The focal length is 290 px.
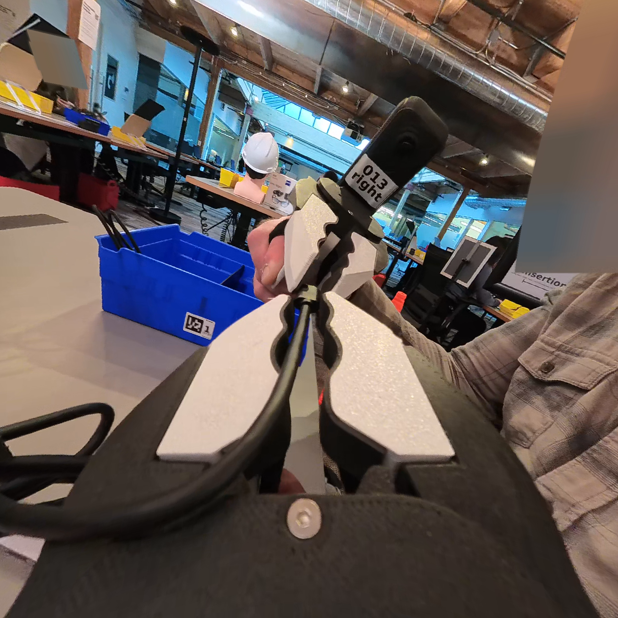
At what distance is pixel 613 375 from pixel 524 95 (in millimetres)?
4555

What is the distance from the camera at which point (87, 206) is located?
293.5 cm

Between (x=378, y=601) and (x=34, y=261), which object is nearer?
(x=378, y=601)

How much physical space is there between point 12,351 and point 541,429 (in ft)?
1.720

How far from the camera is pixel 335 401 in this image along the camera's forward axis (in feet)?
0.242

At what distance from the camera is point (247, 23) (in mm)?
3538

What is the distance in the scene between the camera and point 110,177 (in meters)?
2.911

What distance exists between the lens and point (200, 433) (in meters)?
0.065

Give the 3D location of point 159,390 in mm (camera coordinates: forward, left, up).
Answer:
(77, 41, -23)

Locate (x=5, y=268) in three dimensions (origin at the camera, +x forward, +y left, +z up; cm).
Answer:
(39.5, 42.1, 5.4)

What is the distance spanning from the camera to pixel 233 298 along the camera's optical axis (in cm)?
36.6

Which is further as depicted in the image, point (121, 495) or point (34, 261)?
point (34, 261)

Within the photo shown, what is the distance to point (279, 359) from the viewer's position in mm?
96

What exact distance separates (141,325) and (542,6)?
15.241 feet

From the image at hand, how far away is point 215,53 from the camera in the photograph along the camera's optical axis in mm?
3183

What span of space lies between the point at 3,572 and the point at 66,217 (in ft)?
2.324

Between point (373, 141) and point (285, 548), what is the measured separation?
0.841 feet

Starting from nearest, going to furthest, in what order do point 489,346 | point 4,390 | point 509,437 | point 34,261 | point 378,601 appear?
point 378,601, point 4,390, point 509,437, point 489,346, point 34,261

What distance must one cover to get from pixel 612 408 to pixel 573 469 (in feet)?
0.213

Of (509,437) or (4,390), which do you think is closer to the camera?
(4,390)

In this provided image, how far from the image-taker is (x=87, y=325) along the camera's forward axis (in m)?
0.352

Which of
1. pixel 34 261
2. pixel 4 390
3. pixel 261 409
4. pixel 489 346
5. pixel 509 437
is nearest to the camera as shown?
pixel 261 409

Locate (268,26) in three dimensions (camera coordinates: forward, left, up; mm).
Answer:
(3506, 476, 3287)
